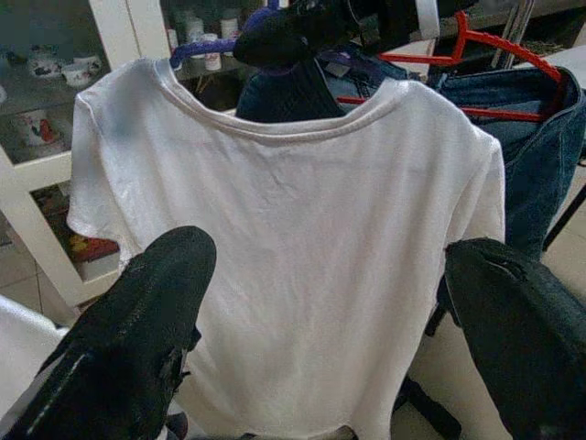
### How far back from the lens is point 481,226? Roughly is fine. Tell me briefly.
Measured from the camera, point 481,226 is 33 cm away.

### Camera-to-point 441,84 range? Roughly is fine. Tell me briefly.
In this image, the depth of point 441,84 is roughly 41 cm.

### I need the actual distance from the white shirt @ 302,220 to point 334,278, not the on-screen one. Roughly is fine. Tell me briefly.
The estimated distance from point 334,278 to the white shirt @ 302,220 is 8 cm.

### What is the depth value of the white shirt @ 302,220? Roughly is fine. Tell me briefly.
In camera coordinates, the white shirt @ 302,220 has a depth of 38 cm.

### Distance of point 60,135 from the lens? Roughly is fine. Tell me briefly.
Point 60,135 lies at roughly 85 cm from the camera.

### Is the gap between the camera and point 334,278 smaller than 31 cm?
No.

